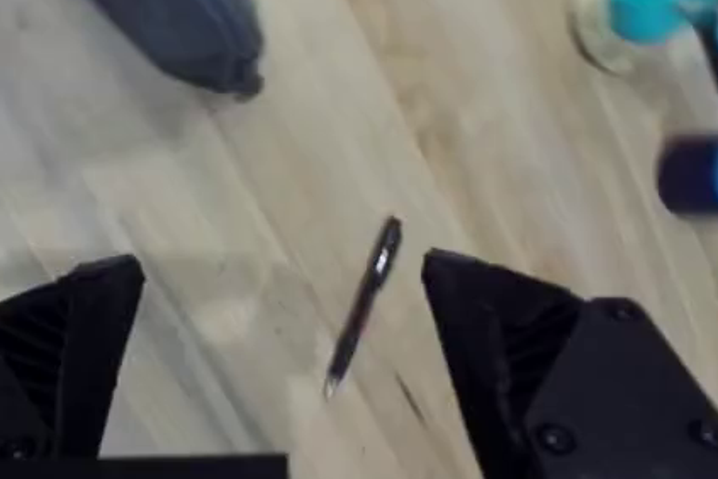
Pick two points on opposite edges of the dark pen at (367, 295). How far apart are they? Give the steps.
Physical span ~ 14.6 cm
Edges: (328, 399), (397, 219)
Span in the image = sqrt((397 - 328)**2 + (399 - 219)**2) = 193 px
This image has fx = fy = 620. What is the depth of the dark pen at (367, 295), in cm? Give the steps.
Distance from the camera = focal length * physical span / span in the image = 620 * 14.6 / 193 = 46.9 cm
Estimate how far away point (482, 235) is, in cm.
50.9
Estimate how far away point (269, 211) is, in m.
0.45
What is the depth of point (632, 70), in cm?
55.4
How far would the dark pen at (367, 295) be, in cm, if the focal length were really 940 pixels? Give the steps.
Distance from the camera = focal length * physical span / span in the image = 940 * 14.6 / 193 = 71.1 cm
